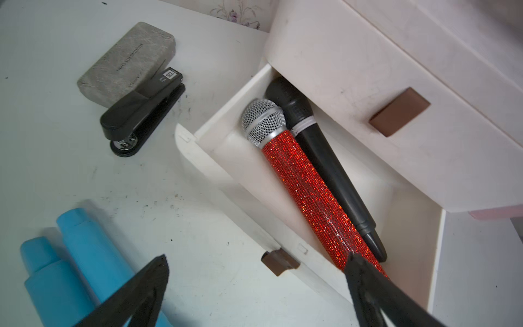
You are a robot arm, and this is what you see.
Up or down in image to aim the gripper at the black stapler at pixel (141, 113) - Up
the grey case at pixel (127, 59) side-to-side offset from the jaws - Left: 8.0 inches
gripper advance to level with the grey case at pixel (127, 59) - 10.1 inches
TCP approach offset of the black stapler at pixel (141, 113) - 7.3 inches
the black stapler at pixel (141, 113) L/R of the fingertips - Left
Cam view up-or-down from the gripper axis for the grey case at pixel (127, 59) - Up
